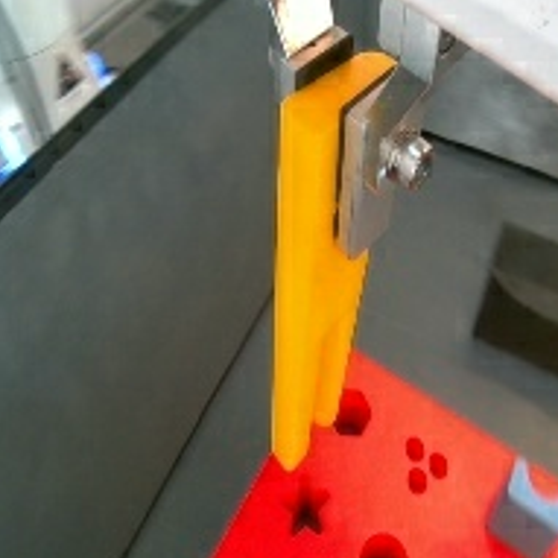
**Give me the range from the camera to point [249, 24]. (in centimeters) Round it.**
about 53 centimeters

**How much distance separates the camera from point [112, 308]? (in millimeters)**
about 404 millimeters

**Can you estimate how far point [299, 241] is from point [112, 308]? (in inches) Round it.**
about 12 inches

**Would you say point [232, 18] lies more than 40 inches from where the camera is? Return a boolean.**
false

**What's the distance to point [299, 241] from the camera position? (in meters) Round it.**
about 0.15 meters

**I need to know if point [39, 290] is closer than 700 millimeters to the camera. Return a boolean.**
true

